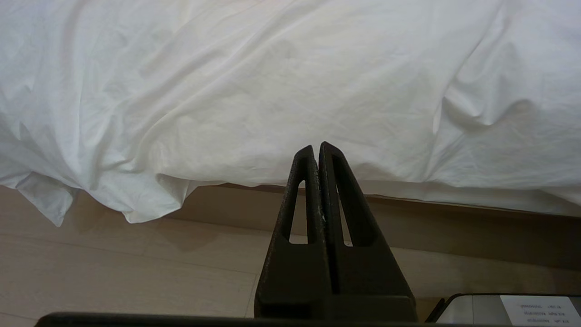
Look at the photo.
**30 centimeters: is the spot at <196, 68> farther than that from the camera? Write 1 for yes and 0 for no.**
1

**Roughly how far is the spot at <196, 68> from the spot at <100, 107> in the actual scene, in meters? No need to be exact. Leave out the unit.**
0.17

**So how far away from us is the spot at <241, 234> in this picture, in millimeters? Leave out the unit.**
882

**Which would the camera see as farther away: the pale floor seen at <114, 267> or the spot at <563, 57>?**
pale floor seen at <114, 267>

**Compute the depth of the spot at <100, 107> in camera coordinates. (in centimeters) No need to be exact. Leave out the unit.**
43

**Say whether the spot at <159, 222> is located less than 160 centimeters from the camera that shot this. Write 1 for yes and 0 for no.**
1

